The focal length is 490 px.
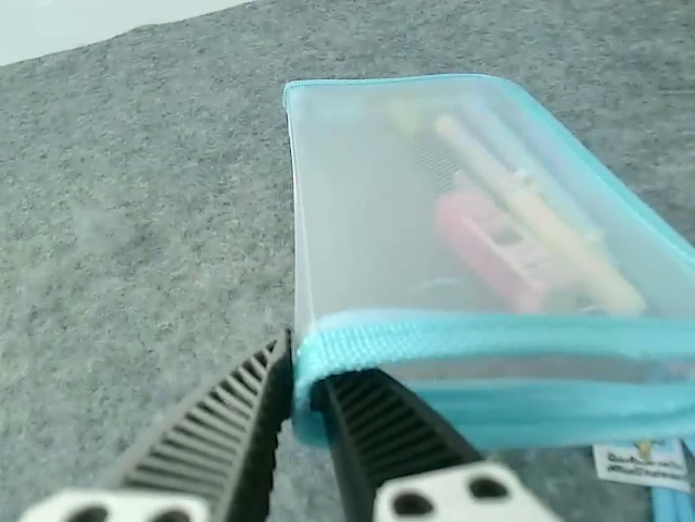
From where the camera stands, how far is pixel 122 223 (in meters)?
0.239

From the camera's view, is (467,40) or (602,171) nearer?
(602,171)

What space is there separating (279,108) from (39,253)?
5.51 inches

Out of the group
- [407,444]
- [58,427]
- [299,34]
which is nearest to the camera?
[407,444]

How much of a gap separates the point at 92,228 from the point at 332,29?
7.08 inches

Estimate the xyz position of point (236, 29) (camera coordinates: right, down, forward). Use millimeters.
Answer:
(-70, -148, 313)

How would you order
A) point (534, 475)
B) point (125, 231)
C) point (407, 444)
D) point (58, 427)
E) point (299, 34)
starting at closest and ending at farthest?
point (407, 444), point (534, 475), point (58, 427), point (125, 231), point (299, 34)

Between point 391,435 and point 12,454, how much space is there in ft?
0.567

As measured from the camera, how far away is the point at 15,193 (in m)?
0.264

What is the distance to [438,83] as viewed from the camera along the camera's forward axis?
252mm

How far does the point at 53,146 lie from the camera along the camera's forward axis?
0.915 feet

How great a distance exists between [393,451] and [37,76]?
13.77 inches

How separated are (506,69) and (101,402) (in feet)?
0.804

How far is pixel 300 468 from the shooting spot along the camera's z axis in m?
0.169

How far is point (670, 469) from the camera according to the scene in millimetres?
150

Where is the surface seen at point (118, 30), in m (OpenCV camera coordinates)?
(-0.153, -0.156, 0.331)

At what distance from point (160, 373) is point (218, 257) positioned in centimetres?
5.5

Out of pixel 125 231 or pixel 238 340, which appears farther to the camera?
pixel 125 231

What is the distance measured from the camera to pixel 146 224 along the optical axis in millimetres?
236

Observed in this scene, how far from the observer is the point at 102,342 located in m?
0.207

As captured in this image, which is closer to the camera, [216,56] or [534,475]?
[534,475]

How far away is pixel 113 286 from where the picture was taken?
0.723 feet

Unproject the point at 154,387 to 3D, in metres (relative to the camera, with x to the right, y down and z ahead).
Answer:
(-0.075, 0.048, 0.192)
